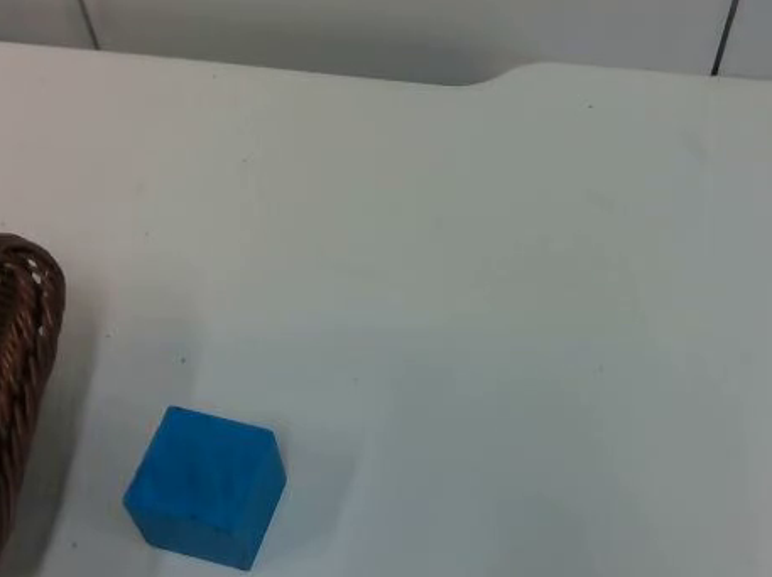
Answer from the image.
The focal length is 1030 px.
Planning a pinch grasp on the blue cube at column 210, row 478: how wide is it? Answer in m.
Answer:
The blue cube at column 210, row 478: about 0.065 m.
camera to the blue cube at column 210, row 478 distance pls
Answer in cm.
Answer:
Roughly 43.5 cm.
